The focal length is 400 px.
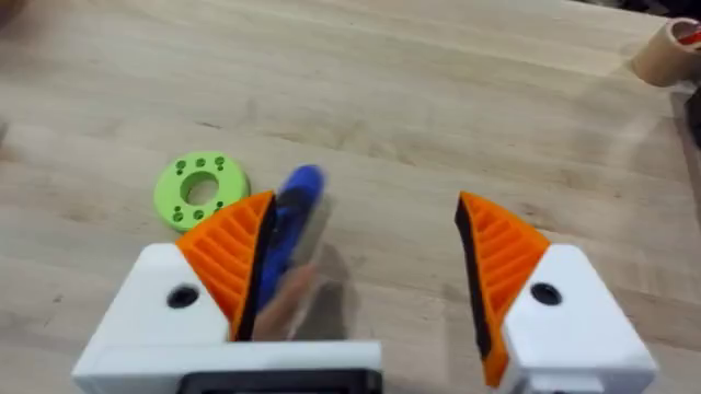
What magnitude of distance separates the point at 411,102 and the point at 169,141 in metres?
0.21

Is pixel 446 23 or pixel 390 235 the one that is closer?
pixel 390 235

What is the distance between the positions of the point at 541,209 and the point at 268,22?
0.975ft

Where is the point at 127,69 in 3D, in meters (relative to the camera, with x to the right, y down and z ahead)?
(-0.206, -0.110, 0.362)

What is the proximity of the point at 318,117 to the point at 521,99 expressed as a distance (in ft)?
0.62

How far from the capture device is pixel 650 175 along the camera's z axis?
342 mm

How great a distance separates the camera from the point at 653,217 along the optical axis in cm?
32.4

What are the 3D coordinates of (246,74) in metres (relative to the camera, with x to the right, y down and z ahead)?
(-0.099, -0.106, 0.364)

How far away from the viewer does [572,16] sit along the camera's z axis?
1.362 ft

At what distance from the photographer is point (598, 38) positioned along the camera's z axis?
1.333ft

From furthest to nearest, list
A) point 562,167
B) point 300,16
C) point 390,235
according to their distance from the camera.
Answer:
point 300,16
point 562,167
point 390,235

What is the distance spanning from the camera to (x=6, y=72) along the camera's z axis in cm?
35.7

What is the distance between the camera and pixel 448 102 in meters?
0.37

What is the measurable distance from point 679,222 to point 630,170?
0.179 feet

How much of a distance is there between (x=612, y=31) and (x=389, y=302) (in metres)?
0.37

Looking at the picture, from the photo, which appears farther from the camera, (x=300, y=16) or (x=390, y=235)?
(x=300, y=16)

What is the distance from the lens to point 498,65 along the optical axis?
15.21 inches

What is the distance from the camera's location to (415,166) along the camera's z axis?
33.8 cm

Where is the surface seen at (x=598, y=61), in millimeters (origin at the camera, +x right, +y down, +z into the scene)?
(240, -128, 395)

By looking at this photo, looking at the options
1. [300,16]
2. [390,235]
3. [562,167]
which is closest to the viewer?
[390,235]

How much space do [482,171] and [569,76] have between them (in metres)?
0.14

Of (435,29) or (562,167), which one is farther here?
(435,29)

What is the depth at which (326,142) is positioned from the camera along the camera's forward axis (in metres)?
0.34
